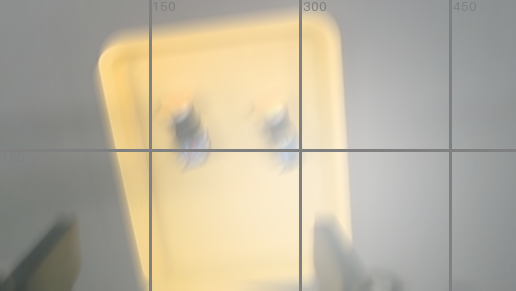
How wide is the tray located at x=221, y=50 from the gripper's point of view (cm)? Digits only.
26.8
